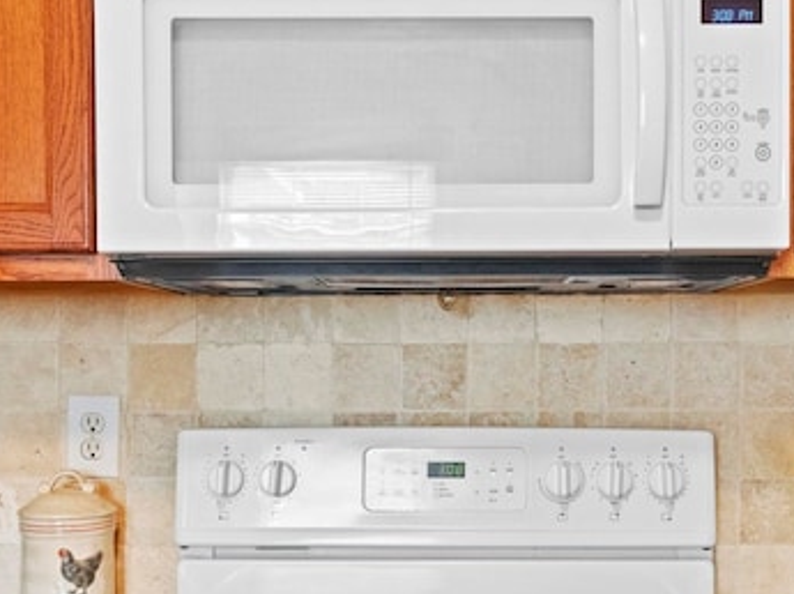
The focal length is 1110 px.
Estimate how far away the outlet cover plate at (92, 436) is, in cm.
166.1
